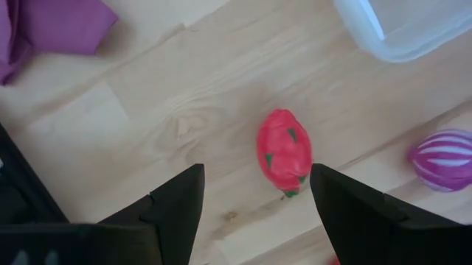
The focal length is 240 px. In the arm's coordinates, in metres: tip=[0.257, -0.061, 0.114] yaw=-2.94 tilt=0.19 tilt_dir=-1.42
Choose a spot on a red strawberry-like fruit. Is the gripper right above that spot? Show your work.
Red strawberry-like fruit: at (284, 144)
Spot straight below the gripper: (247, 133)
Offset right in the image ≈ 0.026 m
Offset up in the image ≈ -0.001 m
Image right, in the arm's axes = (cos(yaw), sin(yaw)) = (cos(-2.94), sin(-2.94)) = (-0.980, -0.200)
Image up, in the arm's axes = (-sin(yaw), cos(yaw)) = (0.200, -0.980)
Move = offset right · image right + offset up · image up = 0.026 · (-0.980, -0.200) + (-0.001) · (0.200, -0.980) = (-0.026, -0.004) m
New position = tip + move = (0.257, -0.061) + (-0.026, -0.004) = (0.231, -0.065) m
Distance to move = √((-0.026)² + (-0.004)²) = 0.026 m
Lined up (within 0.02 m)? 0.026 ≥ 0.02, so no
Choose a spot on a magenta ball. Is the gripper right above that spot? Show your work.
Magenta ball: at (439, 157)
Spot straight below the gripper: (247, 133)
Offset right in the image ≈ 0.154 m
Offset up in the image ≈ -0.014 m
Image right, in the arm's axes = (cos(yaw), sin(yaw)) = (cos(-2.94), sin(-2.94)) = (-0.980, -0.200)
Image up, in the arm's axes = (-sin(yaw), cos(yaw)) = (0.200, -0.980)
Move = offset right · image right + offset up · image up = 0.154 · (-0.980, -0.200) + (-0.014) · (0.200, -0.980) = (-0.154, -0.017) m
New position = tip + move = (0.257, -0.061) + (-0.154, -0.017) = (0.103, -0.078) m
Distance to move = √((-0.154)² + (-0.017)²) = 0.155 m
Lined up (within 0.02 m)? 0.155 ≥ 0.02, so no
